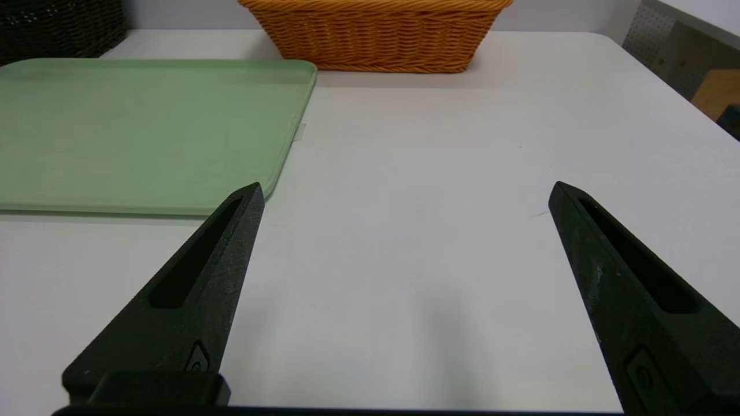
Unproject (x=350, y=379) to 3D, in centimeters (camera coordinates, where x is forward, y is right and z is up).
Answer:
(17.8, -1.1, -8.1)

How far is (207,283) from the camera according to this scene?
0.256ft

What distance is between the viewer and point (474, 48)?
0.421 meters

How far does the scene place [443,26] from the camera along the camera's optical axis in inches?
15.44

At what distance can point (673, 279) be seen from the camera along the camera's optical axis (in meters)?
0.078

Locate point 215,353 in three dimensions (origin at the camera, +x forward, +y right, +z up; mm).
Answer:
(83, -35, -32)

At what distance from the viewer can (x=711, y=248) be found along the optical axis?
0.769ft

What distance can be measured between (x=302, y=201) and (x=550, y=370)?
0.608 feet

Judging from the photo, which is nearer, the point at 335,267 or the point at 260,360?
the point at 260,360

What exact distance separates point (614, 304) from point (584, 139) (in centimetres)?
29.4

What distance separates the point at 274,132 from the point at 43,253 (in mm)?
190

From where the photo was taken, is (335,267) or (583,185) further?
(583,185)

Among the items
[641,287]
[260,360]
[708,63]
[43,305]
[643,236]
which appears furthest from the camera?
[708,63]

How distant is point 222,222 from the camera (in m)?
0.098

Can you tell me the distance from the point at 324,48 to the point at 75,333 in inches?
14.08

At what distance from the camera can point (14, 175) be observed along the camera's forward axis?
0.982 feet

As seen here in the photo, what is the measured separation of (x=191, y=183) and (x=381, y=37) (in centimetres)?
25.6

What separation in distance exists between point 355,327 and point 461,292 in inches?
2.50

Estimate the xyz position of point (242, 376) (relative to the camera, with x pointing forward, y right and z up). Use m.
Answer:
(0.179, -0.063, -0.080)

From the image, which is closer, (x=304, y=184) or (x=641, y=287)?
(x=641, y=287)

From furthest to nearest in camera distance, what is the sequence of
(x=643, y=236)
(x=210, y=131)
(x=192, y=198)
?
(x=210, y=131)
(x=192, y=198)
(x=643, y=236)

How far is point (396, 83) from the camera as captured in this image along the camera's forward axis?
42.3 cm

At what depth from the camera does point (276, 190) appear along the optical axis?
28.3 cm
